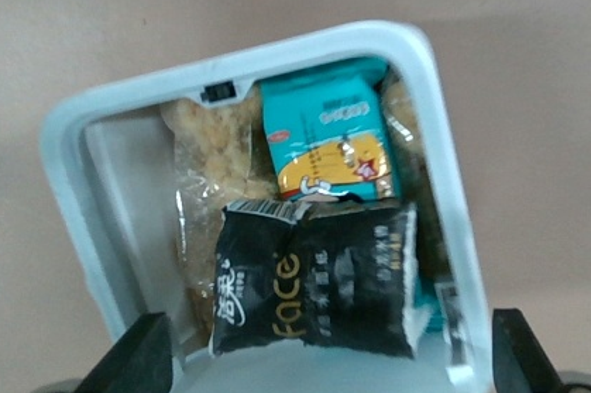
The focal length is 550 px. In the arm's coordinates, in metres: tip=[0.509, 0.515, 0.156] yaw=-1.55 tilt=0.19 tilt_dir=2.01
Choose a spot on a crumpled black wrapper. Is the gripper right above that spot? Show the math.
Crumpled black wrapper: at (316, 278)
Spot straight below the gripper: (350, 279)
Error right in the picture ≈ -0.012 m
Error up in the picture ≈ -0.001 m
Picture right, in the arm's axes = (cos(yaw), sin(yaw)) = (cos(-1.55), sin(-1.55)) = (0.021, -1.000)
Picture up, in the arm's axes = (-sin(yaw), cos(yaw)) = (1.000, 0.021)
Move = error right × picture right + error up × picture up = -0.012 × (0.021, -1.000) + (-0.001) × (1.000, 0.021) = (-0.001, 0.012) m
Goal = tip + move = (0.509, 0.515) + (-0.001, 0.012) = (0.508, 0.527) m
Distance to move = √((-0.001)² + 0.012²) = 0.012 m
Lined up (within 0.02 m)? 0.012 < 0.02, so yes
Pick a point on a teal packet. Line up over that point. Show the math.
Teal packet: at (329, 142)
Spot straight below the gripper: (350, 279)
Error right in the picture ≈ -0.012 m
Error up in the picture ≈ 0.042 m
Picture right, in the arm's axes = (cos(yaw), sin(yaw)) = (cos(-1.55), sin(-1.55)) = (0.021, -1.000)
Picture up, in the arm's axes = (-sin(yaw), cos(yaw)) = (1.000, 0.021)
Move = error right × picture right + error up × picture up = -0.012 × (0.021, -1.000) + 0.042 × (1.000, 0.021) = (0.042, 0.013) m
Goal = tip + move = (0.509, 0.515) + (0.042, 0.013) = (0.551, 0.528) m
Distance to move = √(0.042² + 0.013²) = 0.044 m
Lined up to begin with (within 0.02 m)? 0.044 ≥ 0.02, so no
